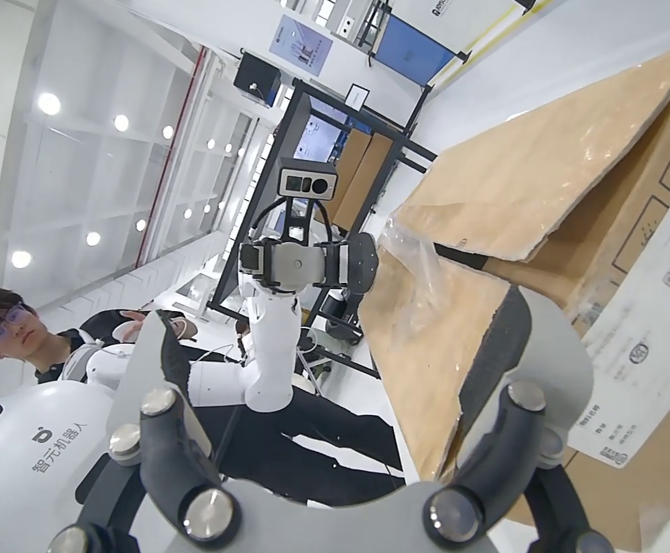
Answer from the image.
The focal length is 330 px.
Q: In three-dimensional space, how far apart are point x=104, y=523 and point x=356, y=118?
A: The vector from point x=104, y=523 to point x=356, y=118 has a length of 103.8 cm.
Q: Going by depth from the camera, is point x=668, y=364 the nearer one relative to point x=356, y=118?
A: Yes.
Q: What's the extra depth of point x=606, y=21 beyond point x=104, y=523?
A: From the camera, point x=606, y=21 is more distant than point x=104, y=523 by 138.7 cm.
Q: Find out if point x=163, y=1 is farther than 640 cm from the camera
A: No.
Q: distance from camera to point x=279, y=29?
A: In this image, the depth of point x=279, y=29 is roughly 366.5 cm.
